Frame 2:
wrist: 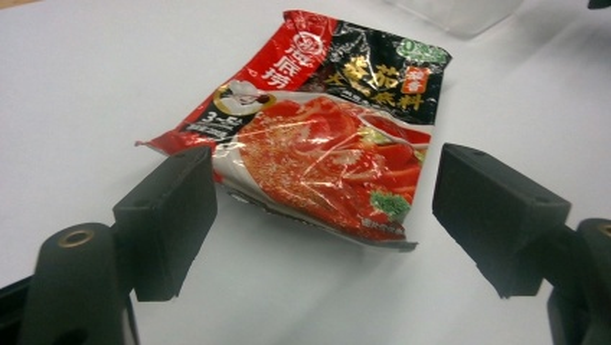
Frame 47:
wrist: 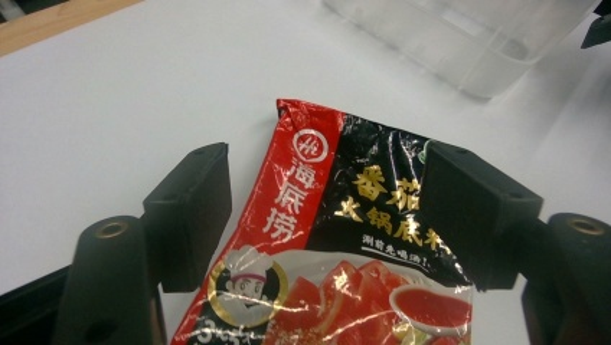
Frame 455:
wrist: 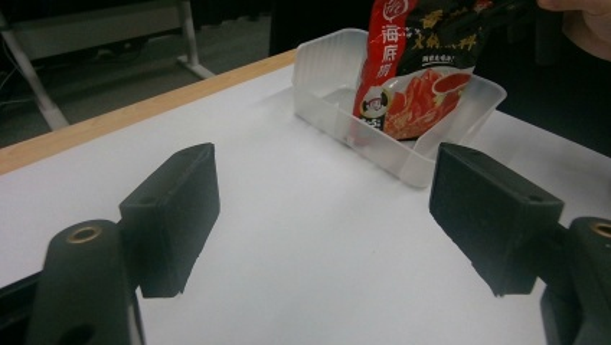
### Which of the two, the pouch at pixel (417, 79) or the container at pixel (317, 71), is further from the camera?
As for the pouch at pixel (417, 79) and the container at pixel (317, 71), the farther away is the container.

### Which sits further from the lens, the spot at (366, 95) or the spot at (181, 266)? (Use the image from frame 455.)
Of the spot at (181, 266) and the spot at (366, 95), the more distant from the viewpoint is the spot at (366, 95).

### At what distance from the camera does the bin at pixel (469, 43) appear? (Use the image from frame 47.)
The bin at pixel (469, 43) sits 261 millimetres from the camera.

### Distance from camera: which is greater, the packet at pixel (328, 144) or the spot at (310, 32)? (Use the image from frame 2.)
Comparing how far the packet at pixel (328, 144) and the spot at (310, 32) are from the camera, the farther is the spot at (310, 32).

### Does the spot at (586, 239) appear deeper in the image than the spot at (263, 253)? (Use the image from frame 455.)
No

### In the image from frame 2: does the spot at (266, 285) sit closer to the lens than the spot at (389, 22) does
Yes

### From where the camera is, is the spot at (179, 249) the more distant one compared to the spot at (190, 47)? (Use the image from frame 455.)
No

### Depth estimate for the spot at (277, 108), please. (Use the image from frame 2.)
From where the picture was taken, the spot at (277, 108) is about 198 millimetres away.

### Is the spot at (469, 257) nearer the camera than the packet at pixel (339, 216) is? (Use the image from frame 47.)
Yes

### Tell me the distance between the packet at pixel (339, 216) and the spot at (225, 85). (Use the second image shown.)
The Euclidean distance from the packet at pixel (339, 216) to the spot at (225, 85) measures 156 millimetres.

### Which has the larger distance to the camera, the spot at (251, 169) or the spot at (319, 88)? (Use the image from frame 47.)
Of the two, the spot at (251, 169) and the spot at (319, 88), the farther is the spot at (319, 88).

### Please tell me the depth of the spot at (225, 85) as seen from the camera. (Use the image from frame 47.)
The spot at (225, 85) is at a depth of 270 millimetres.

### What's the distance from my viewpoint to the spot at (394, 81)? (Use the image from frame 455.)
The camera sees the spot at (394, 81) at a depth of 357 millimetres.

